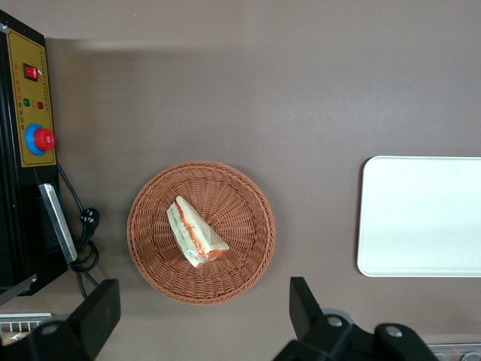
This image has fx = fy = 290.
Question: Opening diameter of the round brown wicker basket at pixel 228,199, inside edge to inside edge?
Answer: about 0.27 m

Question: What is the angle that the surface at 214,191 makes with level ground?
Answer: about 1 degree

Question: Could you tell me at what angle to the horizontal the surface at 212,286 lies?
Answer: about 50 degrees

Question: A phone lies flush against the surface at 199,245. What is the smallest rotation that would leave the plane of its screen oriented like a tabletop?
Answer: about 39 degrees

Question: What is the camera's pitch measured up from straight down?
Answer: about 6 degrees

